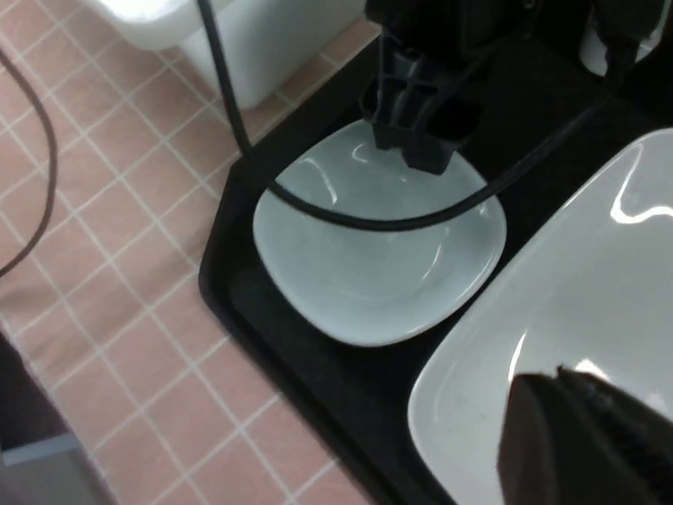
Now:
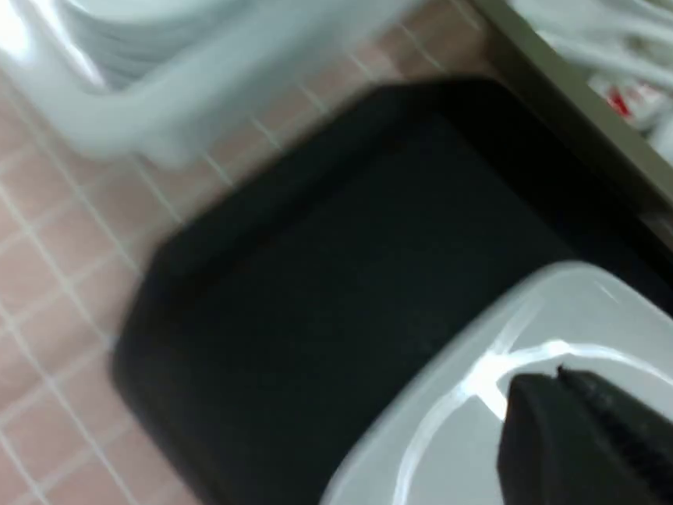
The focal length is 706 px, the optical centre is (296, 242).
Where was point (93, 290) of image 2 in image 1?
[182, 222]
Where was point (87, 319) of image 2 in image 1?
[177, 248]
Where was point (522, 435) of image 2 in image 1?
on the gripper
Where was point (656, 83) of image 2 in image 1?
out of view
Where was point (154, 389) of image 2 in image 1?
[243, 306]
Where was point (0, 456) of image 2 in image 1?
[104, 379]
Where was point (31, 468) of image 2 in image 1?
[133, 388]
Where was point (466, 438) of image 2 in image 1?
[565, 326]
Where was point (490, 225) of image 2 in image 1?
[570, 116]
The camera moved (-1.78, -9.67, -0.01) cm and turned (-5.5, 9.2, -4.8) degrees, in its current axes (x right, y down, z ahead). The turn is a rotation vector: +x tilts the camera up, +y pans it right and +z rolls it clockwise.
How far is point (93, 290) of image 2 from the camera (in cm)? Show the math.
Match in image 1: (182, 222)
Lens distortion: small
Corrected for the turn = (182, 222) rotated by (5.5, -9.2, 4.8) degrees = (65, 137)
Parallax in y = 137 − 290 = -153 px
Pixels from centre = 137 − 242 = -105 px
Depth = (focal length × move down − pixels from centre × move ahead) / parallax = (706 × (-9.67) − (-105) × (-0.01)) / (-153) = (-6827.02 − 1.05) / (-153) = -6828.07 / (-153) = 44.6 cm
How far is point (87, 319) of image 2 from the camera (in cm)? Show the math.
Match in image 1: (177, 248)
Lens distortion: small
Corrected for the turn = (177, 248) rotated by (5.5, -9.2, 4.8) degrees = (58, 163)
Parallax in y = 163 − 319 = -156 px
Pixels from centre = 163 − 242 = -79 px
Depth = (focal length × move down − pixels from centre × move ahead) / parallax = (706 × (-9.67) − (-79) × (-0.01)) / (-156) = (-6827.02 − 0.79) / (-156) = -6827.81 / (-156) = 43.8 cm
